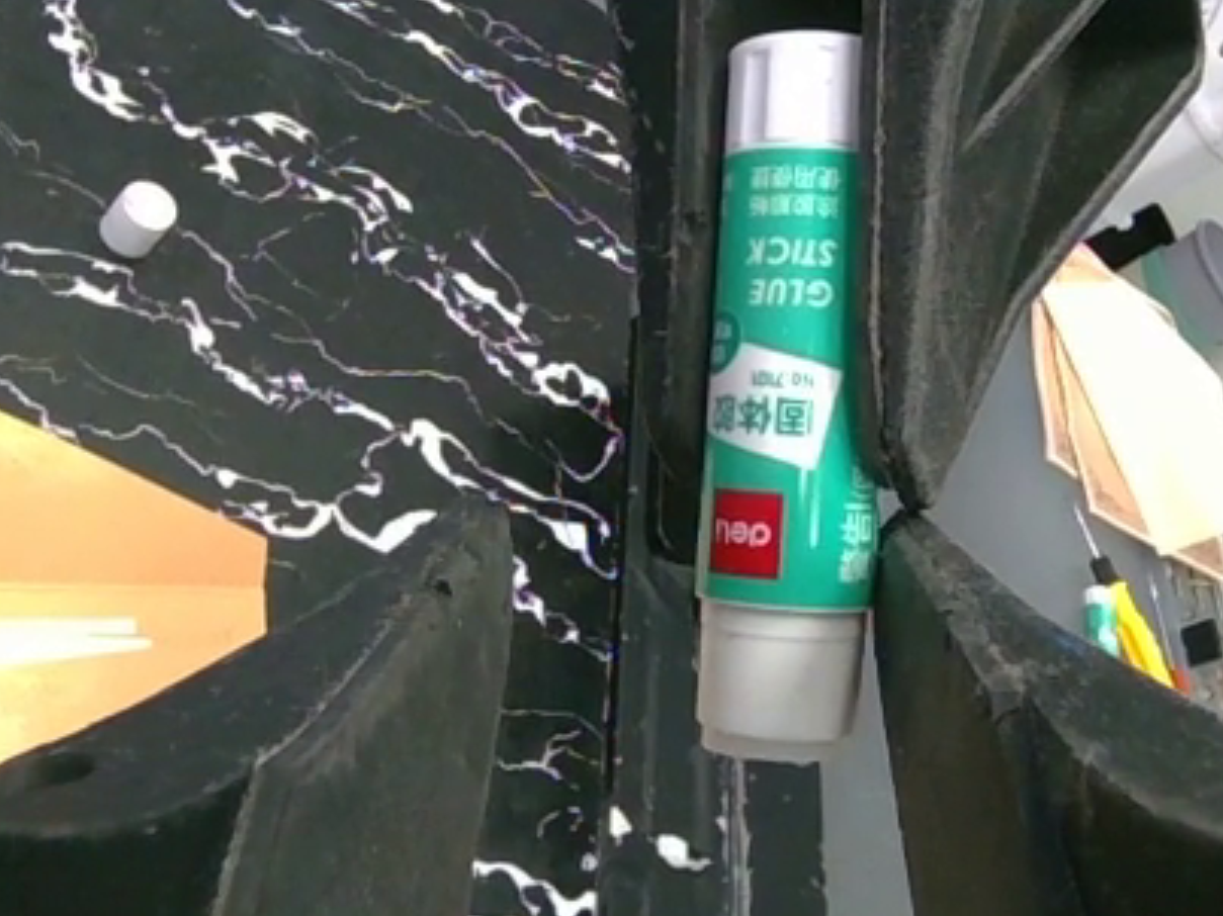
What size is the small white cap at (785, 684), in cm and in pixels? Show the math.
Real span ≈ 1.6 cm
Opposite edges: (699, 678), (857, 690)
Apparent span = √((857 − 699)² + (690 − 678)²) = 158 px
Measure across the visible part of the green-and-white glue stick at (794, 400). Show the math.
Real span ≈ 7.5 cm
Opposite edges: (777, 759), (813, 32)
Apparent span = √((813 − 777)² + (759 − 32)²) = 728 px
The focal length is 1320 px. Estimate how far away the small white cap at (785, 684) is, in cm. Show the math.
Depth = focal length × real span / apparent span = 1320 × 1.6 / 158 = 13.4 cm
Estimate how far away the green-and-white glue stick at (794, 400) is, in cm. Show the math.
Depth = focal length × real span / apparent span = 1320 × 7.5 / 728 = 13.6 cm
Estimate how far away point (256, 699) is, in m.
0.087
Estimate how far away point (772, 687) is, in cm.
13.3
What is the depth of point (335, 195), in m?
0.564
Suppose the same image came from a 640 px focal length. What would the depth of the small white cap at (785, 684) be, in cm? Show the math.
Depth = focal length × real span / apparent span = 640 × 1.6 / 158 = 6.5 cm
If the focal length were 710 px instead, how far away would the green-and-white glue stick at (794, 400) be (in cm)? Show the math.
Depth = focal length × real span / apparent span = 710 × 7.5 / 728 = 7.3 cm
